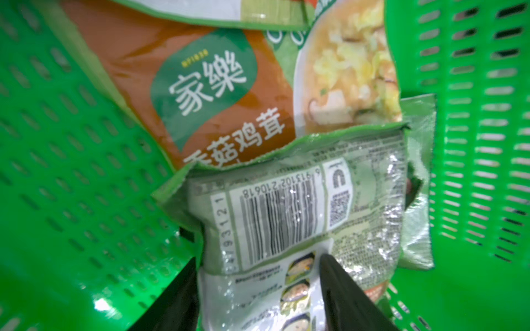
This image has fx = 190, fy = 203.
> How far forward until the jaws are level with the orange packet near (x=201, y=86)?
0.5in
> Sideways and up-down adjustment to point the claw at the silvery-green packet near (x=287, y=214)?
Right 0.4in / up 1.5in
> How far into the scene is the silvery-green packet near (x=287, y=214), counting from the camera?
2.8in
> Lateral offset direction of the orange packet near (x=201, y=86) relative to the TCP: left or right?
Left
> How much up or down, in end-effector terms, separates the jaws' aim from the orange packet near (x=201, y=86)?
Up 3.1in
